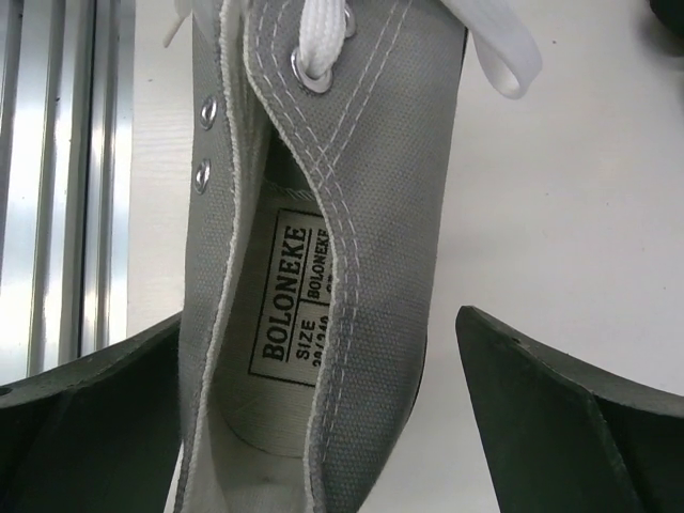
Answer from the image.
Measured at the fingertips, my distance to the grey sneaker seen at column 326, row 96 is 8.6 centimetres.
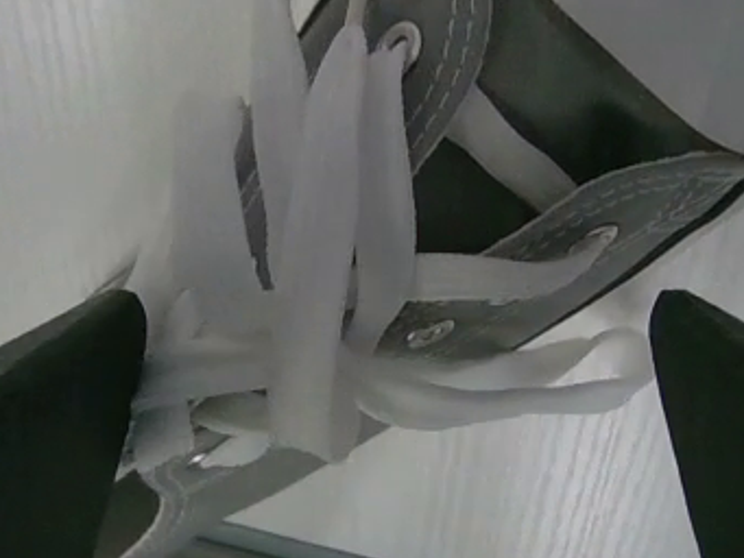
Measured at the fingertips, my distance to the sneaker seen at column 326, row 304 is 2.7 centimetres.
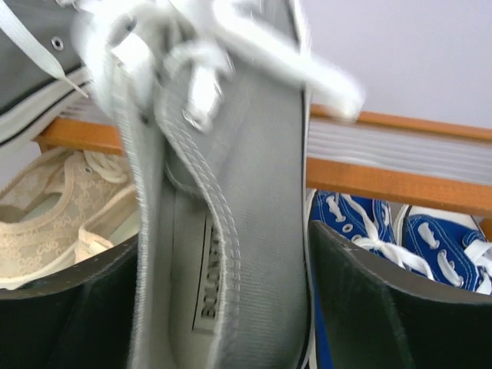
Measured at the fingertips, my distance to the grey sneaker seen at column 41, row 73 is 16.7 centimetres.
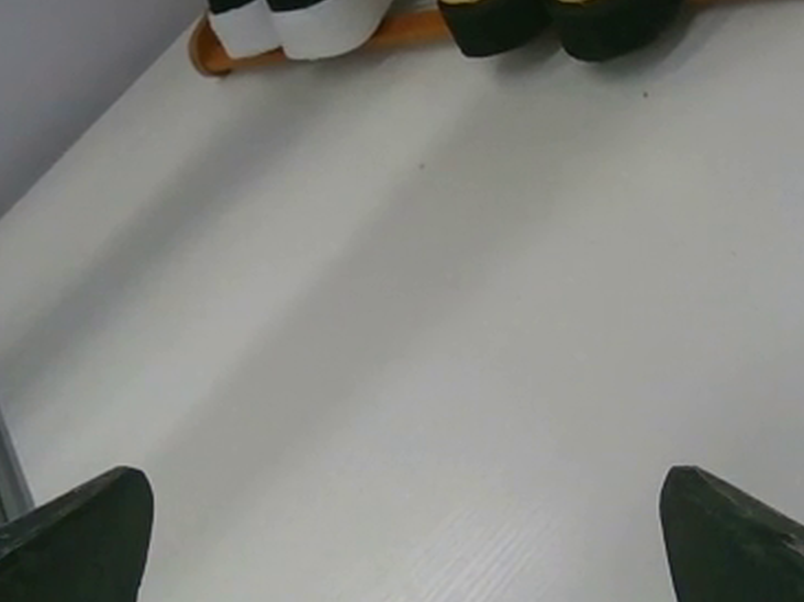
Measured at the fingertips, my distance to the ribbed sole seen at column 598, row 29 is 38.9 centimetres.
